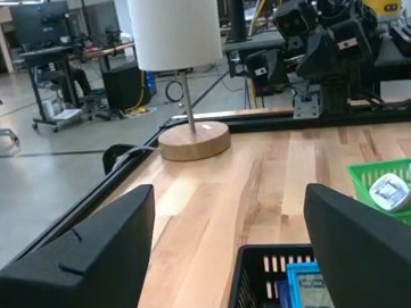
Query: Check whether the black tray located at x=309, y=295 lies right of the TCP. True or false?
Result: true
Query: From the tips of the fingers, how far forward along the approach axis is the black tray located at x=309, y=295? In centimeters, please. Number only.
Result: 10.5
